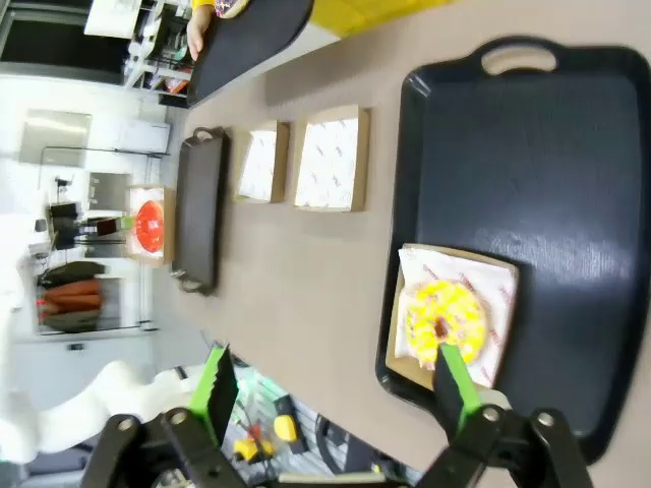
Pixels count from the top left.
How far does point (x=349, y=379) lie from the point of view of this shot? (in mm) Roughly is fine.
508 mm
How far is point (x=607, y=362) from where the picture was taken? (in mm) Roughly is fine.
258 mm
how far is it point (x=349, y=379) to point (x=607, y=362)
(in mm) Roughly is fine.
346 mm
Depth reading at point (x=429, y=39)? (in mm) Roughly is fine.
405 mm
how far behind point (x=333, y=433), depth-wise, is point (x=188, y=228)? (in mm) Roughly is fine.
210 mm
